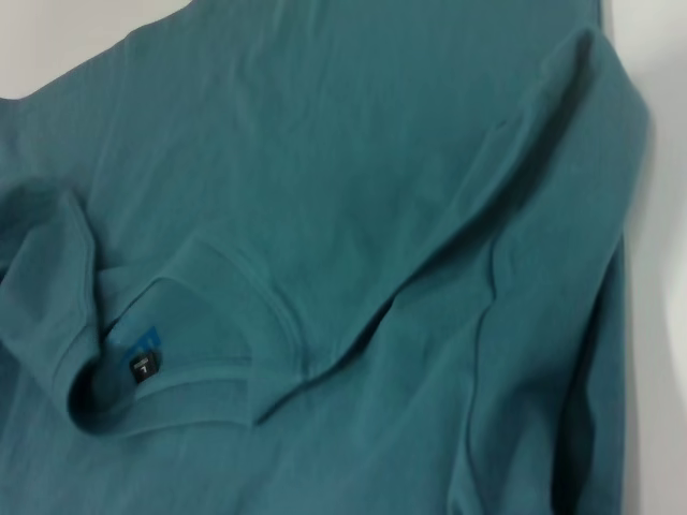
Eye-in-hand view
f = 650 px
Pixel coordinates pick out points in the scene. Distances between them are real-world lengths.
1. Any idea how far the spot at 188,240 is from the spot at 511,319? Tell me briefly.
They're about 206 millimetres apart.
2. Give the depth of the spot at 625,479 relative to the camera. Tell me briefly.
About 206 millimetres from the camera.
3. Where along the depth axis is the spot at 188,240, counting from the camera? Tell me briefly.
It's roughly 373 millimetres from the lens.
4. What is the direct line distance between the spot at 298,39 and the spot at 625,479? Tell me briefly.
About 308 millimetres apart.
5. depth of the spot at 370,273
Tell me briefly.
Approximately 289 millimetres.
